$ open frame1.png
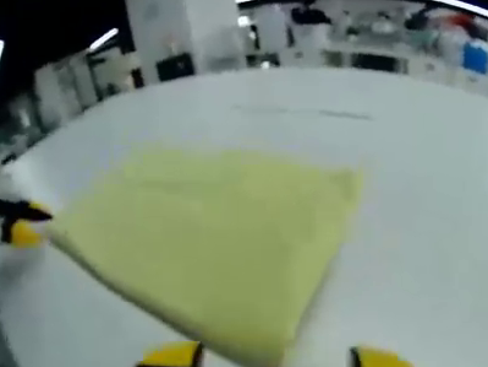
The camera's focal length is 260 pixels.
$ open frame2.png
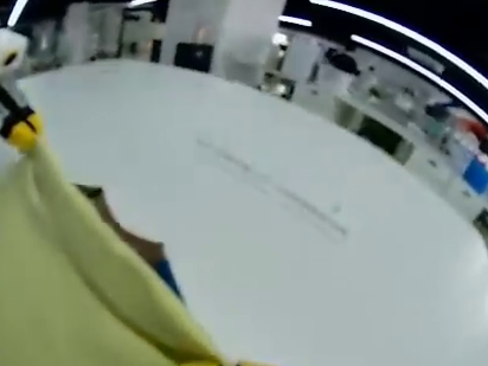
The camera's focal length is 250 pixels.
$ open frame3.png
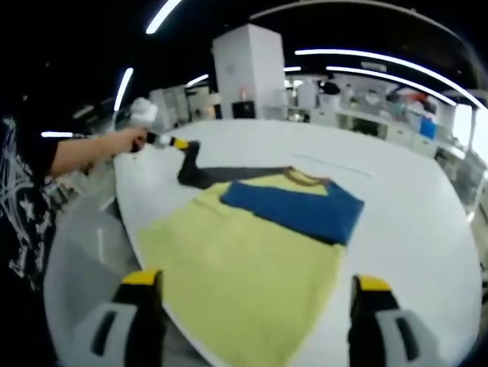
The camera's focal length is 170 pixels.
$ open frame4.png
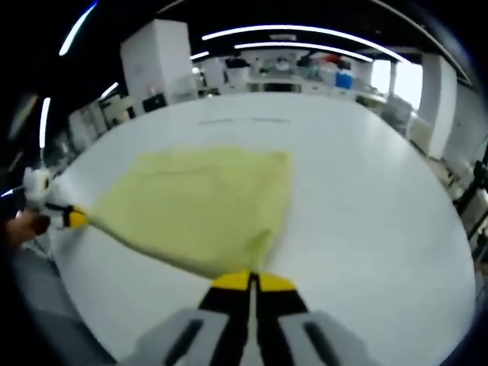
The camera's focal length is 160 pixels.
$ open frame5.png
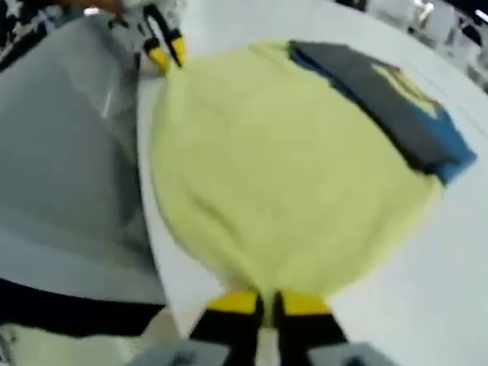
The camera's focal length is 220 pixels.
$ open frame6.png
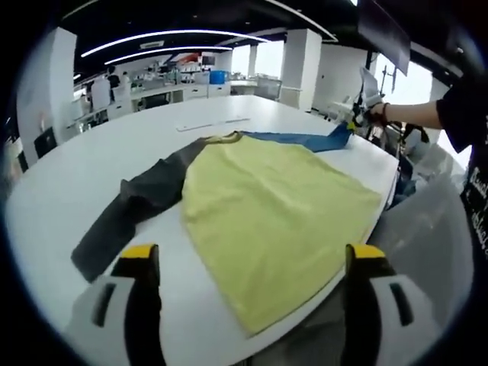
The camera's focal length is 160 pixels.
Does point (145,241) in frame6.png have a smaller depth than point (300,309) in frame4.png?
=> No
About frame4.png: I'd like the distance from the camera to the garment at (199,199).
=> 197 mm
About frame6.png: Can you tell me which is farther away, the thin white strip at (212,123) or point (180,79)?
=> Point (180,79)
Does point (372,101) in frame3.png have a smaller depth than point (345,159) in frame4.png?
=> No
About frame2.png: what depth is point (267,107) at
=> 798 mm
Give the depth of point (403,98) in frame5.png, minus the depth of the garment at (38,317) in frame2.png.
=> 125 mm
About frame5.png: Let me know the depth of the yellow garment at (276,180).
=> 158 mm
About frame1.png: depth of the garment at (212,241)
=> 219 mm
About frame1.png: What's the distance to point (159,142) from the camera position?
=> 484 mm
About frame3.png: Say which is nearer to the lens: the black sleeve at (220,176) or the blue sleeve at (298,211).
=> The blue sleeve
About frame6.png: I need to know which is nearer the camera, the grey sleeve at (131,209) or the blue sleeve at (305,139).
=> The grey sleeve
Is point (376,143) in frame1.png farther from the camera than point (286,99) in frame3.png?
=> No
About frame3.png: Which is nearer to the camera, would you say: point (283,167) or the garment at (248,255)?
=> The garment at (248,255)
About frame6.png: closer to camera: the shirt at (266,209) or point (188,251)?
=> Point (188,251)
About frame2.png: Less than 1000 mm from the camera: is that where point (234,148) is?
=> Yes
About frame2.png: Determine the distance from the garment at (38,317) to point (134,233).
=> 125 mm
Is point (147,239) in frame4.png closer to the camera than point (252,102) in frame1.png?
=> Yes
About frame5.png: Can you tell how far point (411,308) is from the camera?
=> 95 mm
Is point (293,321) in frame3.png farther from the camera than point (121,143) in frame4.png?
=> No
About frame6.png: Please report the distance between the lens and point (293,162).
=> 371 mm
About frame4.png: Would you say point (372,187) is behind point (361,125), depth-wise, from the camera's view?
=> No
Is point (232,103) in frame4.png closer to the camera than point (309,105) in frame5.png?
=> No
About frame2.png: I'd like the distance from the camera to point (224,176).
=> 352 mm
